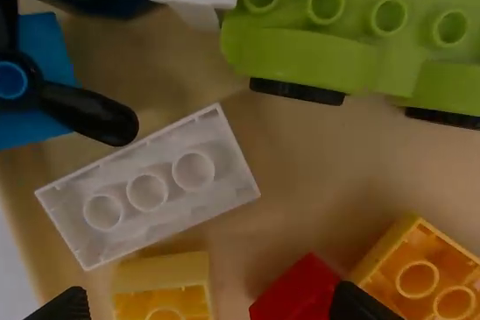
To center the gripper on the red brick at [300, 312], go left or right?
right
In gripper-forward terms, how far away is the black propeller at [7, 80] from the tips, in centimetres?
approx. 2 cm
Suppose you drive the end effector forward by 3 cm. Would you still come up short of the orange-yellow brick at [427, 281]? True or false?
false
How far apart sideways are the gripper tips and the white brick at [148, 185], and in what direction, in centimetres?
left by 2 cm
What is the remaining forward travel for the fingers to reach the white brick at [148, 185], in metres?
approx. 0.03 m
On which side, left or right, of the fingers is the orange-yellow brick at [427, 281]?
right
